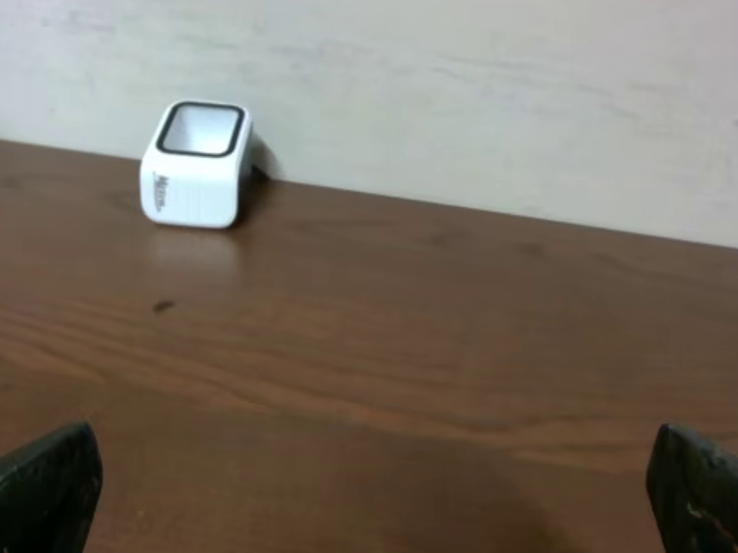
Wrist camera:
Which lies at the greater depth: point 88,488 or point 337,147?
Point 337,147.

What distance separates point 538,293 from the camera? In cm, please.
46.8 cm.

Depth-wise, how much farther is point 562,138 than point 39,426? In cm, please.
25.8 cm.

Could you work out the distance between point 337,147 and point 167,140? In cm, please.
17.9 cm.

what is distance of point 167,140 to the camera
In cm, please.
50.4 cm.

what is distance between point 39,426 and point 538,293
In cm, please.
37.5 cm.

